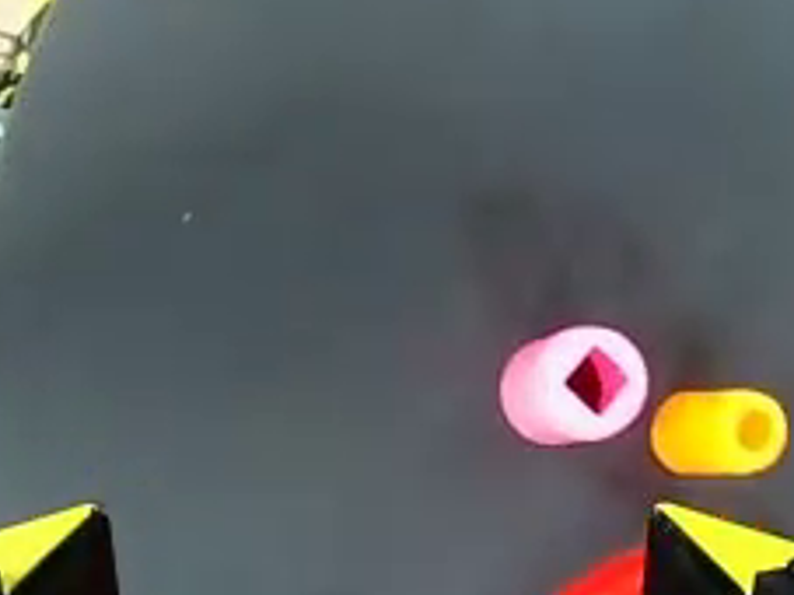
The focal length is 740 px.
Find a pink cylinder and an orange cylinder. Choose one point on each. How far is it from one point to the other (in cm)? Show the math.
Pink cylinder: pixel (575, 386), depth ≈ 23.7 cm
Orange cylinder: pixel (708, 432), depth ≈ 23.2 cm
Difference in the image plane ≈ 5.0 cm
Depth difference = 23.7 − 23.2 = 0.5 cm
Total distance = √(difference in the image plane² + depth difference²) = √(5.0² + 0.5²) = 5.0 cm
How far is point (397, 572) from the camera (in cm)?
24.7
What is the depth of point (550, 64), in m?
0.299
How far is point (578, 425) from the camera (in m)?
0.215
